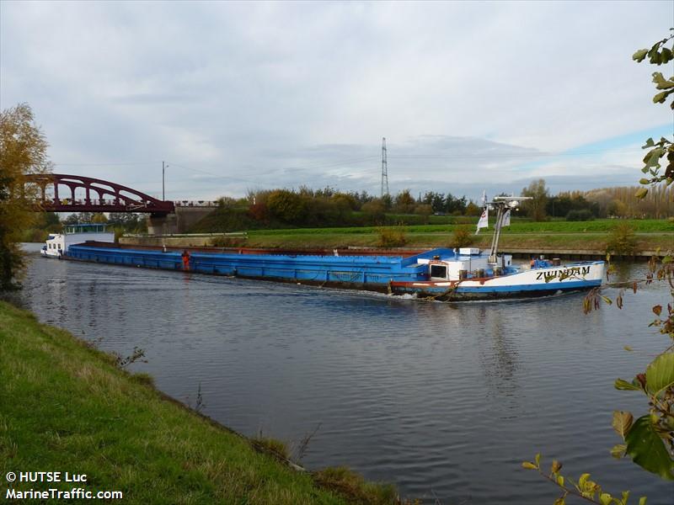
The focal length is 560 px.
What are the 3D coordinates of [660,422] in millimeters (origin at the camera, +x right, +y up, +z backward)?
(1115, -587, -1915)

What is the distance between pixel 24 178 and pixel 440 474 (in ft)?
88.1

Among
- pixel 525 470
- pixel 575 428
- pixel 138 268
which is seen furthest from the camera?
pixel 138 268

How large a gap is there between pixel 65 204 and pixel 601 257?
2348 inches

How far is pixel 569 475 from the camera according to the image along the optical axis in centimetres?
883

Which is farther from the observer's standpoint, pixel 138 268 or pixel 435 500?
pixel 138 268

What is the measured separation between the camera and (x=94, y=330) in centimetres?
2017

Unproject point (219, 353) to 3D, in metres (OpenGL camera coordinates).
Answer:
(-3.49, -3.02, -16.55)

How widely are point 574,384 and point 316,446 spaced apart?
6.88 m

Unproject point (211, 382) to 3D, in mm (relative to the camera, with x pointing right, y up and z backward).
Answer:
(-3039, -3162, -13516)

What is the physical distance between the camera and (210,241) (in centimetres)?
7144

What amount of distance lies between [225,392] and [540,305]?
55.7ft

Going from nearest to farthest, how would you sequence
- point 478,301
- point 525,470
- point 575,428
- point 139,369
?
point 525,470, point 575,428, point 139,369, point 478,301

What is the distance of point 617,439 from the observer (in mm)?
10219

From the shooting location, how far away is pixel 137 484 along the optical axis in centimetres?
542

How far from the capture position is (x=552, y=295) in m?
27.4

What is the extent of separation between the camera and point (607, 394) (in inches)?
484

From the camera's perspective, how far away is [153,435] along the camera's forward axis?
6.95 metres

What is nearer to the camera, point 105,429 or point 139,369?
point 105,429

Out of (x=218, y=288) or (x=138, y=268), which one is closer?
(x=218, y=288)

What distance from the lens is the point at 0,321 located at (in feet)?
46.7

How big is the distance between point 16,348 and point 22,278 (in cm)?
2214

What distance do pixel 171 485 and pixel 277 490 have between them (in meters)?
1.16
